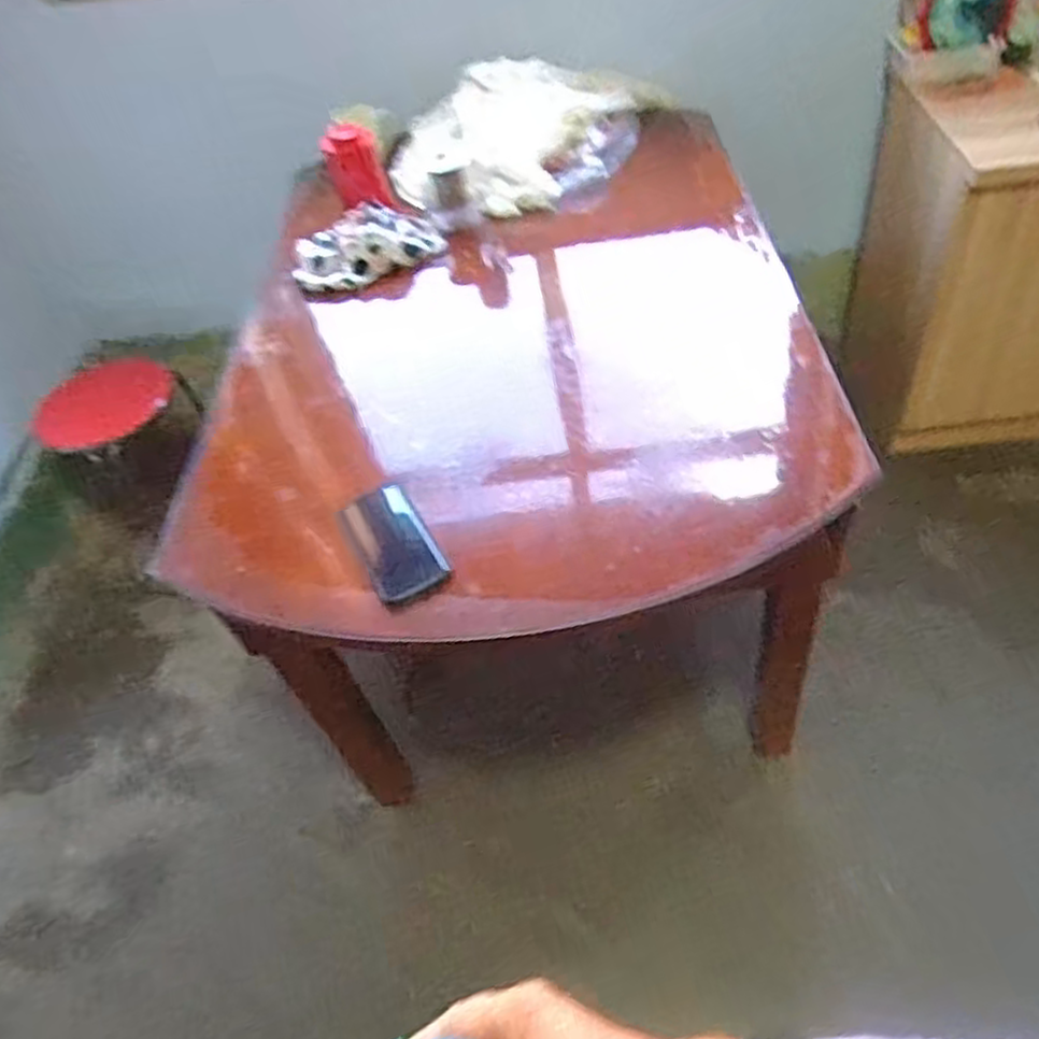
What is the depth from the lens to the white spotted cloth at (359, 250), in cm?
130.6
